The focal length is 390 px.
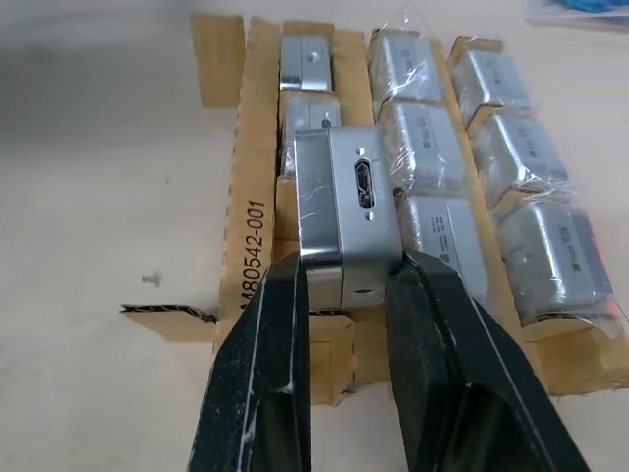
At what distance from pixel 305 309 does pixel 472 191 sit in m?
0.112

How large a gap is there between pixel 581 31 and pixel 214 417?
14.65 inches

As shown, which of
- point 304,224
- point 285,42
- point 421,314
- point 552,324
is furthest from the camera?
point 285,42

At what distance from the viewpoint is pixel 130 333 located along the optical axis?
0.491 ft

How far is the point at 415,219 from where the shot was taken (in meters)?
0.137

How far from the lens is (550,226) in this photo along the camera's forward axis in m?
0.142

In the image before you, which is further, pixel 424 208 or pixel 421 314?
pixel 424 208

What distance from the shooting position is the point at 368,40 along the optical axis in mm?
251

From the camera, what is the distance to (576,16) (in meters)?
0.298

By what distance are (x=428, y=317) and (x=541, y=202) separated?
4.32 inches

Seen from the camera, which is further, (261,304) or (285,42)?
(285,42)

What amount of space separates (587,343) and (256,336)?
121 mm

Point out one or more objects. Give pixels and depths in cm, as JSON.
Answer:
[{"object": "tan-brown cardboard divider tray", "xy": [257, 198], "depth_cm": 14.4}]

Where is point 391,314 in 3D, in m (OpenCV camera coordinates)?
(0.020, 0.019, 0.093)

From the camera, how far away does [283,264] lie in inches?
3.50

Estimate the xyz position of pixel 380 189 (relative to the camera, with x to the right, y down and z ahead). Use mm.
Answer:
(17, -11, 94)

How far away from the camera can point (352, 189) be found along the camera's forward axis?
0.093 metres

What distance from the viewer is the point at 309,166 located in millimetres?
96
